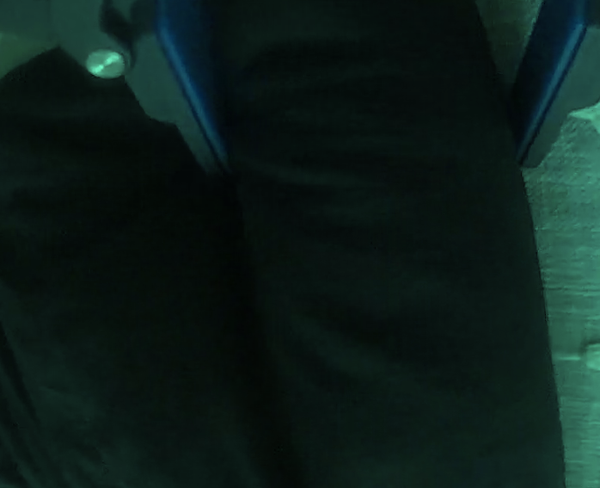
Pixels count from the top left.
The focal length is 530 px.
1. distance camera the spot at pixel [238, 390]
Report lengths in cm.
10.8 cm
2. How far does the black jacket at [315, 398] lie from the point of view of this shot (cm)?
9.6 cm
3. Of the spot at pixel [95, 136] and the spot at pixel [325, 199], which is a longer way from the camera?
The spot at pixel [95, 136]
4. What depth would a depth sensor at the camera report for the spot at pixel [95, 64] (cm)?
8.0 cm
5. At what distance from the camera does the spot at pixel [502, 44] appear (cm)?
10.5 cm
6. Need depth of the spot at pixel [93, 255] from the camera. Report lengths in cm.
12.6 cm
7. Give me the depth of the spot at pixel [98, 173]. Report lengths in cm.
12.8 cm
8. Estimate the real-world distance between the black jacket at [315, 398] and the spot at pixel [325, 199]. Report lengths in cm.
3.7 cm
